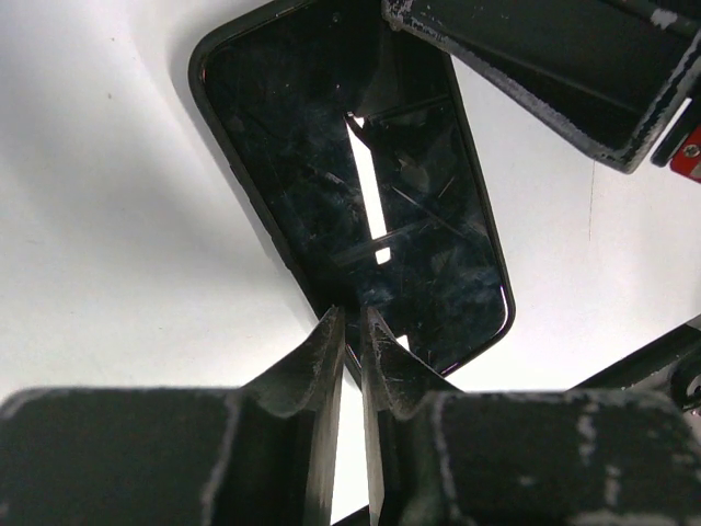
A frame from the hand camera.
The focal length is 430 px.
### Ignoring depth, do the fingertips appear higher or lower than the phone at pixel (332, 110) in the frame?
lower

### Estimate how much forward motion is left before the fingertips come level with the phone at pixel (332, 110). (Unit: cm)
~3.3cm

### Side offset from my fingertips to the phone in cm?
0.4cm to the left

